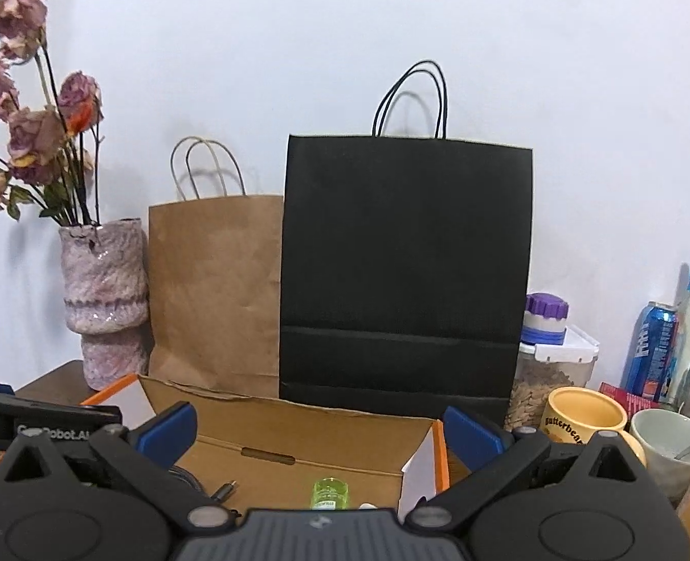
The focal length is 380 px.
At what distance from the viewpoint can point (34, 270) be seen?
57.1cm

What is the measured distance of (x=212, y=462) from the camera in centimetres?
33.7

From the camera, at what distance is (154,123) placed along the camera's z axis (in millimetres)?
492

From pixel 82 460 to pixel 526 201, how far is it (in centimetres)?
38.7

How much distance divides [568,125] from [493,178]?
8.28 inches

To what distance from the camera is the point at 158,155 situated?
0.500m

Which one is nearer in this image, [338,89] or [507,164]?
[507,164]

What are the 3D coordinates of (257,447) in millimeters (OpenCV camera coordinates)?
(-90, 173, 361)

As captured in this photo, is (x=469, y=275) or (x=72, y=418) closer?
(x=72, y=418)

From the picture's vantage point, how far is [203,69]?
0.469 m

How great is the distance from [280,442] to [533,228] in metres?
0.403

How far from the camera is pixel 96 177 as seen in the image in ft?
1.679

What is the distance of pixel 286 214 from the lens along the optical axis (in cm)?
38.2

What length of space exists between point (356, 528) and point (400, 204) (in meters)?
0.339

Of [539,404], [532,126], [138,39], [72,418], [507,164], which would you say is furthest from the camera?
[138,39]

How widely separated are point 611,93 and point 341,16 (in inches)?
15.66

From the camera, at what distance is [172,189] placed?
0.507m

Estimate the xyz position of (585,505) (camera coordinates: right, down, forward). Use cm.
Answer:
(4.5, 3.9, 4.9)

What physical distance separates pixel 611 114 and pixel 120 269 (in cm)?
71.6

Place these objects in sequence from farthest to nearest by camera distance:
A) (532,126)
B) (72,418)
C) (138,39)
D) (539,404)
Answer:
(138,39)
(532,126)
(539,404)
(72,418)

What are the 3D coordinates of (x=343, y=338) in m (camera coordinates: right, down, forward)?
(-0.001, 0.060, 0.389)

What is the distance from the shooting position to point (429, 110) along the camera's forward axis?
44.7cm
